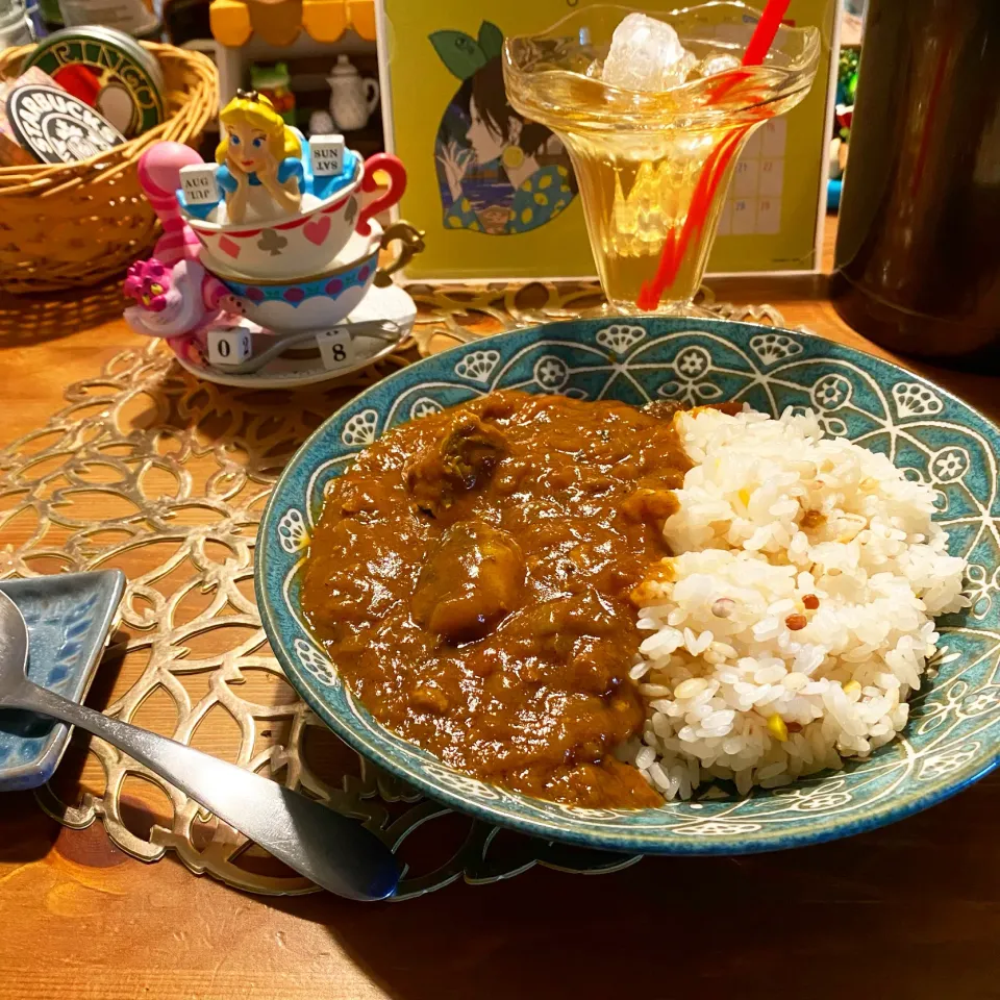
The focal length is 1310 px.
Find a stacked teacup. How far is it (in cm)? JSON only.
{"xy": [296, 244], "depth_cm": 56.5}
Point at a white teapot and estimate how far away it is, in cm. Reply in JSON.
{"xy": [351, 96], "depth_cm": 72.6}
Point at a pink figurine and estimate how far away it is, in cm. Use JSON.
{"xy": [172, 257], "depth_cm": 58.8}
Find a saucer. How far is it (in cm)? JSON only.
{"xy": [311, 345], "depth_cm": 59.7}
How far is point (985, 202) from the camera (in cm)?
52.5
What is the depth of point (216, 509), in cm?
53.4
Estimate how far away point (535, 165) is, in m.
0.633
